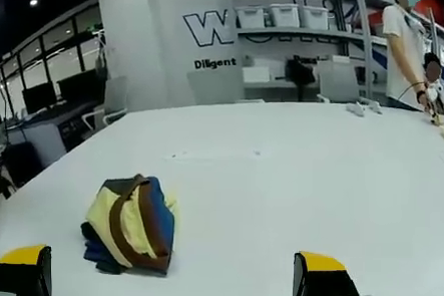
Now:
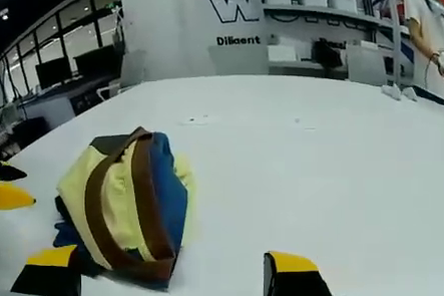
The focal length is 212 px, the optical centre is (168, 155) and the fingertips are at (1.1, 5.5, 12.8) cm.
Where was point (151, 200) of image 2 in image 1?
[153, 223]
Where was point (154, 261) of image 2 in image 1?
[157, 258]
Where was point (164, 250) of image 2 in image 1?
[163, 252]
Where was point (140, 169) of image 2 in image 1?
[145, 204]
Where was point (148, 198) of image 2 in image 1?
[151, 222]
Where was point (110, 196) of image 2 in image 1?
[126, 222]
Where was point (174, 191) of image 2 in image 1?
[166, 216]
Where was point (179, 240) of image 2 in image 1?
[171, 245]
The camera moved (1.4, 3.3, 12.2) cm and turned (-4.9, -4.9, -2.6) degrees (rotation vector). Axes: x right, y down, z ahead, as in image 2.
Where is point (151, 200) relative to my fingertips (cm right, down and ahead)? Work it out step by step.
Match in image 1: (153, 223)
Lens distortion: too large to triangulate
Estimated depth ~ 18.1 cm
Right of the camera = (x - centre x) * depth / focal length = (151 - 168) * 18.1 / 212 = -1.5 cm
Down from the camera = (y - centre y) * depth / focal length = (200 - 155) * 18.1 / 212 = 3.8 cm
From the fingertips = (right, down, depth) - fingertips = (-1.5, 3.8, 18.1) - (1.1, 5.5, 12.8) = (-2.6, -1.7, 5.3) cm
Between the fingers? no
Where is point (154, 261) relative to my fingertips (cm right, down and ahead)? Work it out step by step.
Match in image 1: (157, 258)
Lens distortion: too large to triangulate
Estimated depth ~ 15.1 cm
Right of the camera ~ -1.0 cm
Down from the camera ~ 8.3 cm
From the fingertips = (right, down, depth) - fingertips = (-1.0, 8.3, 15.1) - (1.1, 5.5, 12.8) = (-2.1, 2.8, 2.3) cm
Between the fingers? no
